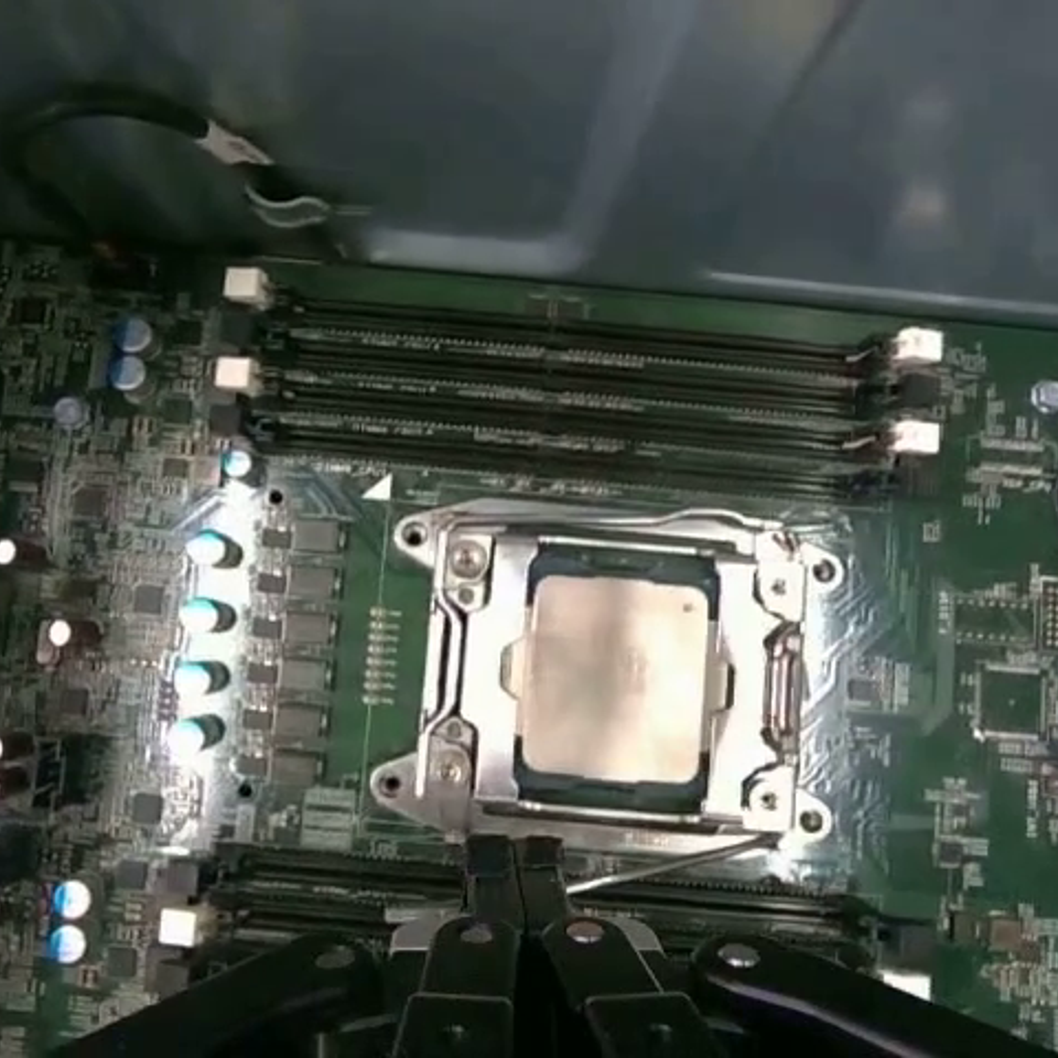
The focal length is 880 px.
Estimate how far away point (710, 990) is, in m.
0.107
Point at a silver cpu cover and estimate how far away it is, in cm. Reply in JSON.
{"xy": [600, 677], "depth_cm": 19.0}
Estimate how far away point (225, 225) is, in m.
0.195
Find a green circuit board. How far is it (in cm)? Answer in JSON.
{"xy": [986, 673], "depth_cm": 19.9}
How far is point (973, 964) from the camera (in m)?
0.192
